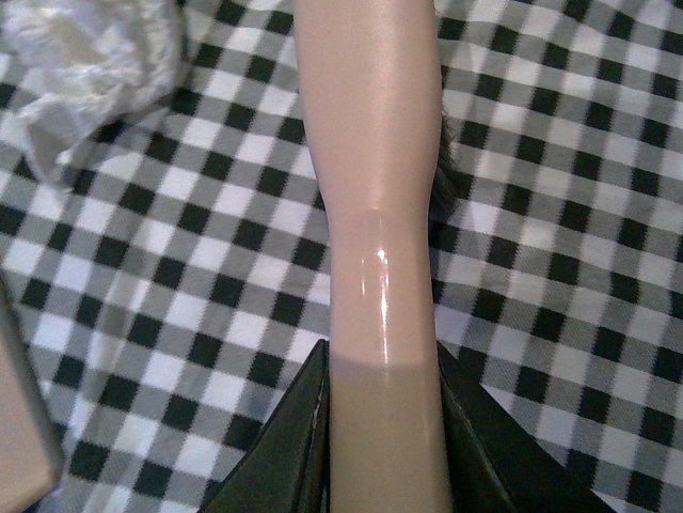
Along the viewing direction, how far away is the brush handle at (379, 214) (mm)? Use a full sentence. Answer: From where the picture was taken, the brush handle at (379, 214) is about 93mm away.
Pixel (564, 68) is how far from the camera (mm)? Use a full sentence. Answer: The z-distance from the camera to pixel (564, 68) is 180mm.
how far away is pixel (247, 226) from the camera in this shot
In mm, please. Use a full sentence. Answer: Seen from the camera, pixel (247, 226) lies at a depth of 173mm.
Pixel (621, 252) — depth (mm)? Use a full sentence. Answer: Along the camera's viewing axis, pixel (621, 252) is 166mm out.
What is the distance between the camera and pixel (203, 172) (mm)? Use a full sentence. Answer: The image puts pixel (203, 172) at a depth of 177mm.
